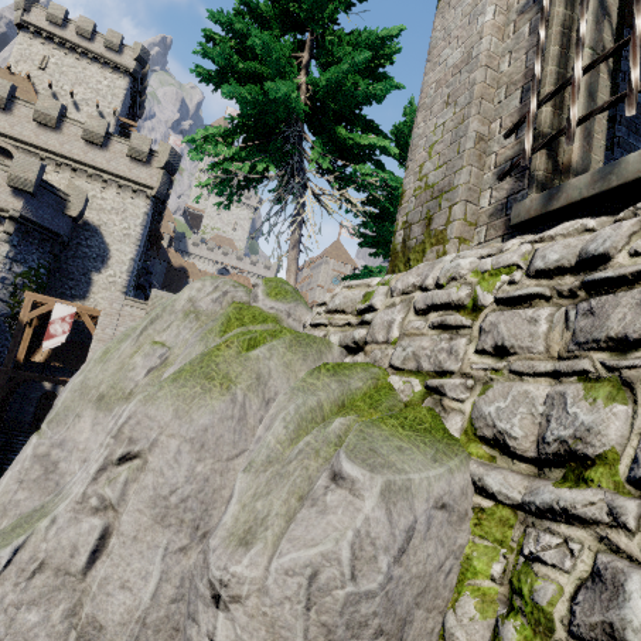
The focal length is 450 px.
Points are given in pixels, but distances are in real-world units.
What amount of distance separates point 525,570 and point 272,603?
47.8 inches

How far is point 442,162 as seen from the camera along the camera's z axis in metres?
4.80

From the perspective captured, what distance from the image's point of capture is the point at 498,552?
7.72 feet

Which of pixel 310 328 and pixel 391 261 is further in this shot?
pixel 391 261

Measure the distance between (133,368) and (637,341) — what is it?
21.7 feet

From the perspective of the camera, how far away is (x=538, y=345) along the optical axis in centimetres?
268

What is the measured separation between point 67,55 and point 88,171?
2076 cm

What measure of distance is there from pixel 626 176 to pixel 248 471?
9.69 feet

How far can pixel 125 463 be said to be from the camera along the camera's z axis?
3.07 metres

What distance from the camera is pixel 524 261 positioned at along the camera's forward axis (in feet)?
10.2

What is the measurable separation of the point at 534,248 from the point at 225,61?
890cm

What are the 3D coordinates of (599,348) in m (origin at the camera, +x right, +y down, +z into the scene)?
(1.41, 0.14, 2.29)

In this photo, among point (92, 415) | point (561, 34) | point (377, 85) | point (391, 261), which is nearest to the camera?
point (561, 34)

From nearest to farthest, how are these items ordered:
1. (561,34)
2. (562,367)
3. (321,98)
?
(562,367) → (561,34) → (321,98)

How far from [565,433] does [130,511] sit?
257cm

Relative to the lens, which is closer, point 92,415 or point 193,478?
point 193,478

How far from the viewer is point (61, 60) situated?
143ft

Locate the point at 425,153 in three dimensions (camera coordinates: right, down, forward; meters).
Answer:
(1.19, -1.89, 5.18)

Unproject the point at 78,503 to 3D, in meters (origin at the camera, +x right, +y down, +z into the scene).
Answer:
(-1.56, 1.18, 2.89)

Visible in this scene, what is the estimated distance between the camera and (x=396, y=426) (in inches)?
109

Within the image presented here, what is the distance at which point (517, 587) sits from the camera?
7.10ft

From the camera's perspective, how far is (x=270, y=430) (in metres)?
2.77

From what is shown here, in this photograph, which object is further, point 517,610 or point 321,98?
point 321,98
